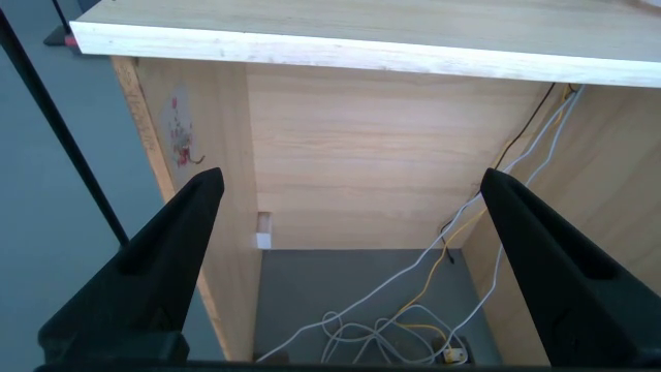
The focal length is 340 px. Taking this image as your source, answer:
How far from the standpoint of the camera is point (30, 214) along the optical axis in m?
1.149

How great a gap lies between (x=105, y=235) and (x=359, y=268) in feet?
2.854

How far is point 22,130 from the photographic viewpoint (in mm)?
1334

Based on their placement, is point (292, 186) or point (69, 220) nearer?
point (292, 186)

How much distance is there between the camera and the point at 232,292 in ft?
2.076

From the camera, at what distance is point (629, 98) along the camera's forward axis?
2.264ft

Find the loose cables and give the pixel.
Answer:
(392, 319)

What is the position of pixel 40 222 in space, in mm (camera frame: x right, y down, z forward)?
(-962, 89, 1133)

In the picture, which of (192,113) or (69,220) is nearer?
(192,113)

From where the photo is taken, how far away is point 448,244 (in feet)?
4.202

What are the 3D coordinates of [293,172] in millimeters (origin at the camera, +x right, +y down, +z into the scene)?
(-100, -65, 962)

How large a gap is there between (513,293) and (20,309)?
1.452m

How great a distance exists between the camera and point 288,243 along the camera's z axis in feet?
3.971

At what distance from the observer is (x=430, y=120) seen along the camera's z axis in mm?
877

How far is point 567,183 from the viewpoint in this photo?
2.739ft

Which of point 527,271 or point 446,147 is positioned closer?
point 527,271

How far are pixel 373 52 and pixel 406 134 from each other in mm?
742

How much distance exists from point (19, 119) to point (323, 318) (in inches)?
56.99
